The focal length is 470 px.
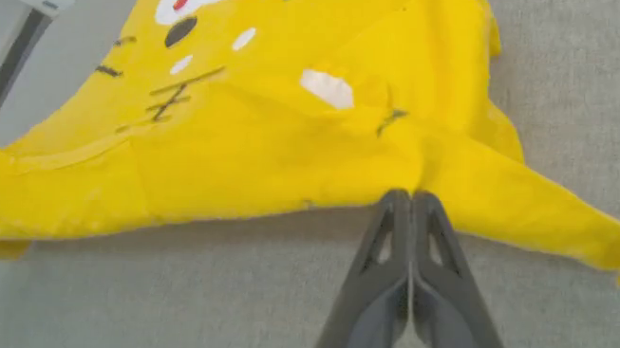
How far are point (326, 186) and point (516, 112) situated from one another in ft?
0.28

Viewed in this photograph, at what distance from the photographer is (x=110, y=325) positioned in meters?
0.31

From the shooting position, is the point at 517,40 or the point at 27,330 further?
the point at 27,330

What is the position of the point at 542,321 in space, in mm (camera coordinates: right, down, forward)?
(78, 50, 149)

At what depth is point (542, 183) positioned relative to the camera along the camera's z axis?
0.414 ft

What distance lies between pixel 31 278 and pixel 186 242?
0.18m

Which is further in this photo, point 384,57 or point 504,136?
point 384,57

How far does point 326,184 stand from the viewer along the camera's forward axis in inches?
6.41

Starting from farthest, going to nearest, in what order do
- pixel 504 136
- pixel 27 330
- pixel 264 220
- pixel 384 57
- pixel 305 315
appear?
1. pixel 27 330
2. pixel 264 220
3. pixel 305 315
4. pixel 384 57
5. pixel 504 136

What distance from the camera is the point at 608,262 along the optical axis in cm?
13.5

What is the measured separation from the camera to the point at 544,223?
0.13m

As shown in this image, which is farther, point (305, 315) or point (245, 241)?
point (245, 241)

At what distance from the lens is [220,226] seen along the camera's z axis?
27.1 centimetres

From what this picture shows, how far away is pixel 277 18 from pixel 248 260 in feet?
0.48

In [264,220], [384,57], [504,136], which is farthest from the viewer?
[264,220]

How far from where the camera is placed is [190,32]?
1.176 ft

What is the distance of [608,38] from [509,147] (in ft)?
0.21

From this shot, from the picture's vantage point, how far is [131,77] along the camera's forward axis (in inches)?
15.00

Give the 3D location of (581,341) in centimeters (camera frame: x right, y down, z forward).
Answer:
(8.7, 5.5, 13.9)

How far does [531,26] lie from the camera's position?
0.19 meters

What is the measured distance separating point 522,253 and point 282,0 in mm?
217

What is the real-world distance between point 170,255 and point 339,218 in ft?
0.39

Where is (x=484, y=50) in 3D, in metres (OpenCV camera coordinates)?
(0.063, -0.045, 0.160)
